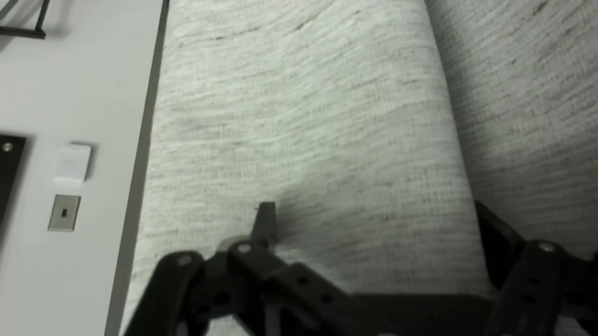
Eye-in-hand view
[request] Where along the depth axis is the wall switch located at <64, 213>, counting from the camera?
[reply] 1.087 metres
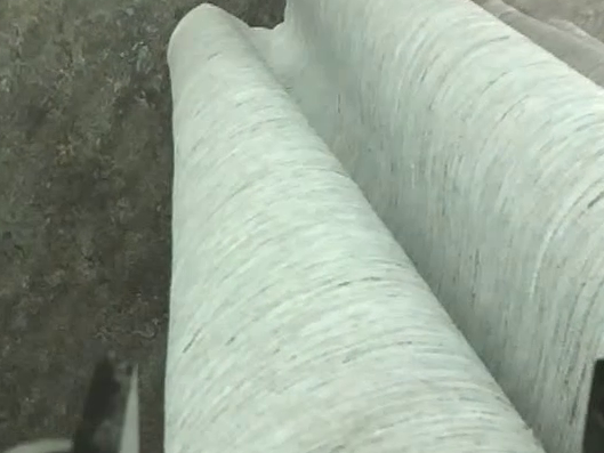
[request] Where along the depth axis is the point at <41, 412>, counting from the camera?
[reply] 1.709 metres
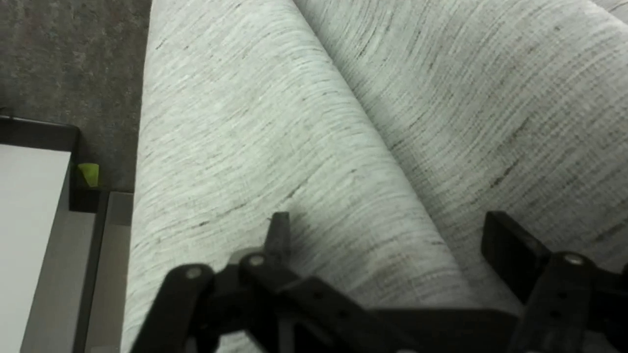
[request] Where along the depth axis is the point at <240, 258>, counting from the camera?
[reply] 0.124 metres
